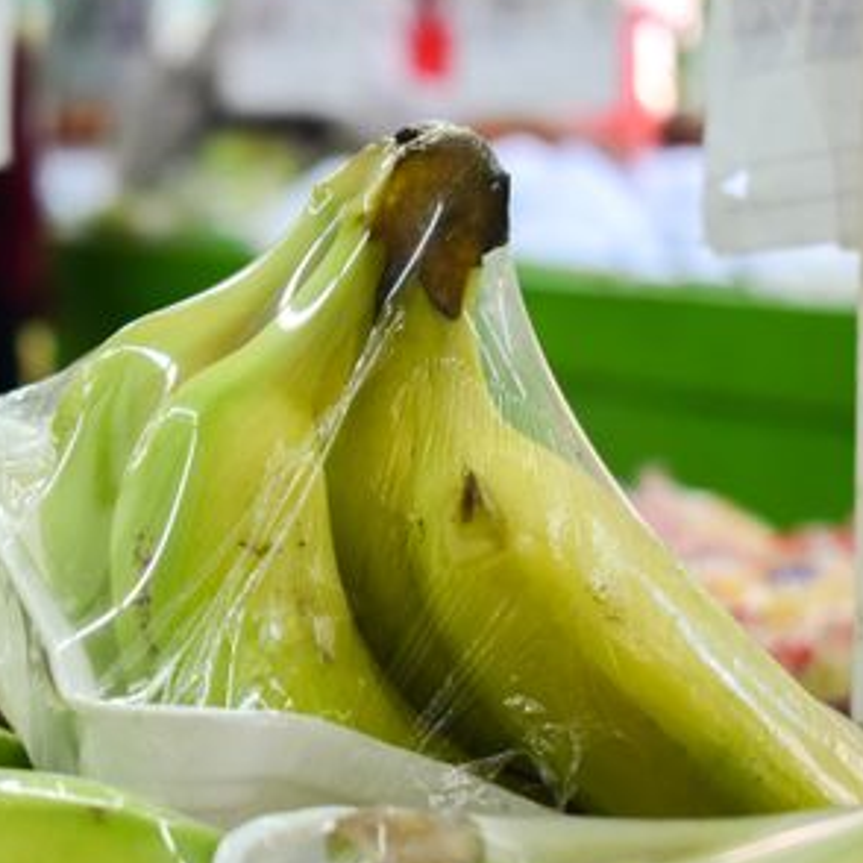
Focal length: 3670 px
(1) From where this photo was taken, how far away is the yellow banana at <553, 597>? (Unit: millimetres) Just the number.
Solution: 637
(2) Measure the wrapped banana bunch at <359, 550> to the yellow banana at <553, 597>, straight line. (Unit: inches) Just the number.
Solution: 1.8
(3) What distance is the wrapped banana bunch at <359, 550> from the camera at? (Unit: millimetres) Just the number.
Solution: 670
